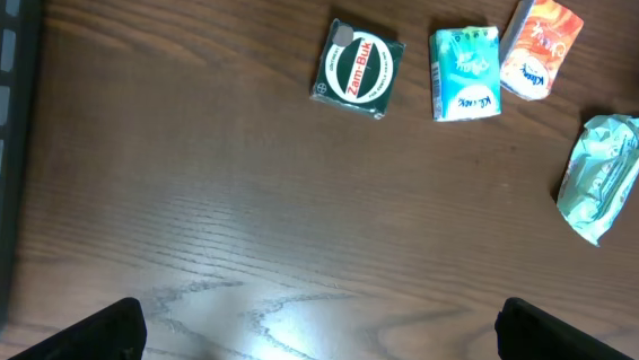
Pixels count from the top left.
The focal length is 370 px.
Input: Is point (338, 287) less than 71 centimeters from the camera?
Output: Yes
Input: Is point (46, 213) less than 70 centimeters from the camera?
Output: Yes
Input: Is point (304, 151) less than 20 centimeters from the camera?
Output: No
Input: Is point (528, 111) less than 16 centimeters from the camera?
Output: No
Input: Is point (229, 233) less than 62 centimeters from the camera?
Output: Yes
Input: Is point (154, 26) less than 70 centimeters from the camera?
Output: Yes
